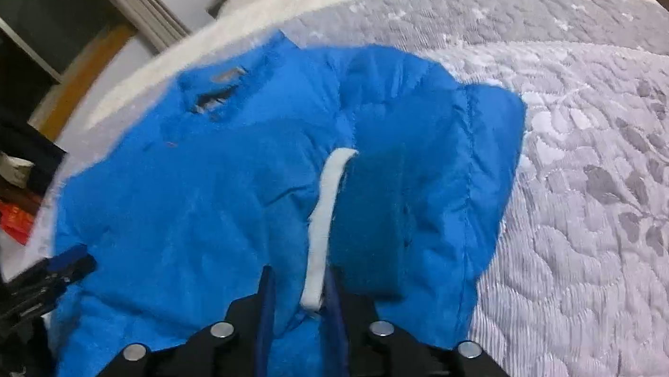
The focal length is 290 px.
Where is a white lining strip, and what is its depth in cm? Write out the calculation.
Location: (323, 218)
Edge pixels: (305, 309), (341, 147)
Size in pixels = sqrt((341 - 305)^2 + (309 - 147)^2) = 166 px
Physical size ≈ 7.4 cm
Depth = focal length * physical size / size in pixels = 290 * 7.4 / 166 = 12.9 cm
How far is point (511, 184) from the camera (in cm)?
9.9
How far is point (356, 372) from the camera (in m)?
0.062
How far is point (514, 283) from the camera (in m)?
0.102
